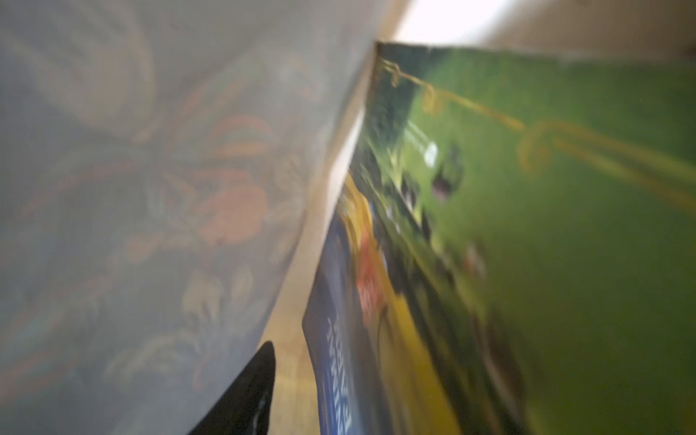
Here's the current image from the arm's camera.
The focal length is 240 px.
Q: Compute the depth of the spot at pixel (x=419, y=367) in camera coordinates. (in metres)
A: Looks like 0.087 m.
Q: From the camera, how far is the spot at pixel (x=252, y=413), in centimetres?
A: The spot at pixel (x=252, y=413) sits about 7.3 cm away.
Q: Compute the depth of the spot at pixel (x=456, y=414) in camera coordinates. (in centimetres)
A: Looks like 6.6 cm.
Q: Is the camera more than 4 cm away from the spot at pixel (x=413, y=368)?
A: Yes.
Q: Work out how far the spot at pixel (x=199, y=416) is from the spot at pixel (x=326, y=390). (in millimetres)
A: About 156 mm, straight-line.
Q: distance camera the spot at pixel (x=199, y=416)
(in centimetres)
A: Roughly 22.1 cm from the viewpoint.
